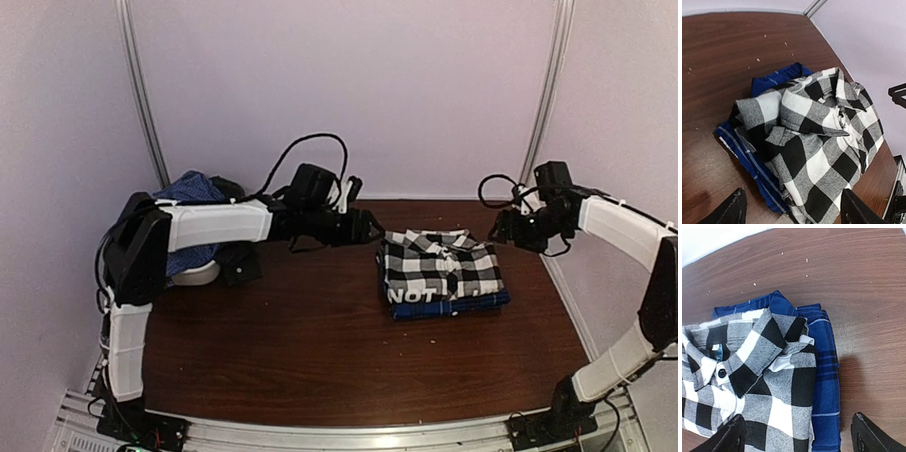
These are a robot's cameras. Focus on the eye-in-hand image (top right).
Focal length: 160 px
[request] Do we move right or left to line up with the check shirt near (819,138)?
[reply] right
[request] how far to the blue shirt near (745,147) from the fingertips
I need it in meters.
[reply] 0.115 meters
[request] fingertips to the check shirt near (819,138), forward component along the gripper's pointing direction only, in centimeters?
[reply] 11.2 centimeters
